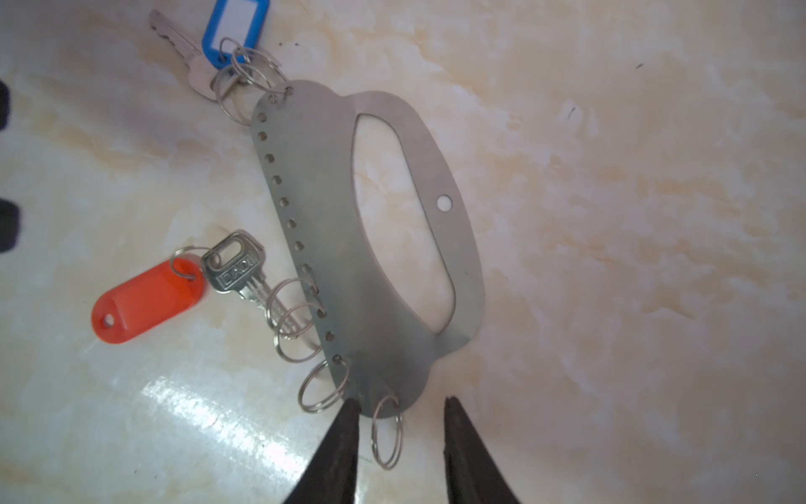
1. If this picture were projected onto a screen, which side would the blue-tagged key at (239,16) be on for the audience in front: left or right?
Left
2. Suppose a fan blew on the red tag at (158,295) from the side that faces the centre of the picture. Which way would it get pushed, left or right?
Left
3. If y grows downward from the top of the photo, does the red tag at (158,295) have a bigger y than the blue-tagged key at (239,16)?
Yes
